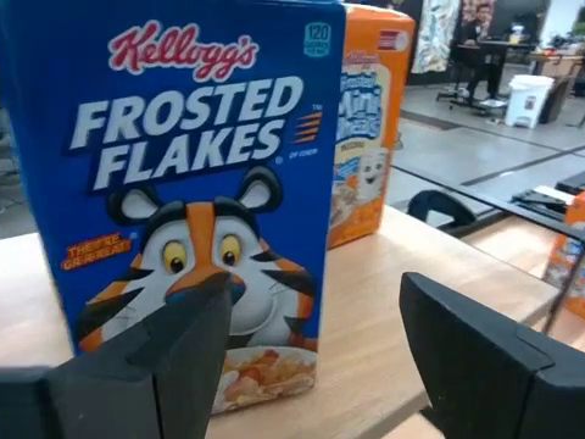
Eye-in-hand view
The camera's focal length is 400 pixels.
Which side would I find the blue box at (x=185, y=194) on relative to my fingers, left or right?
left
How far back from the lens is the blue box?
89 mm
